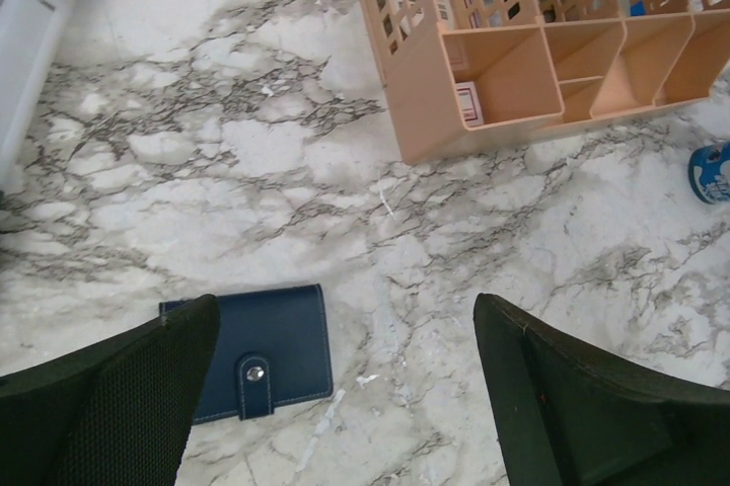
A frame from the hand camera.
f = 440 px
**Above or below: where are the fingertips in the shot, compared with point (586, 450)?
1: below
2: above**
2

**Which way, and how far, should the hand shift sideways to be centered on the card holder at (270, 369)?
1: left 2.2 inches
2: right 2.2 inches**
1

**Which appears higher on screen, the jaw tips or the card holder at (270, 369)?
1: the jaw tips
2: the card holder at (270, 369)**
1

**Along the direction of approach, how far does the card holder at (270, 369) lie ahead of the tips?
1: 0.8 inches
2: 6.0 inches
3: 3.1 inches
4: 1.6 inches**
4

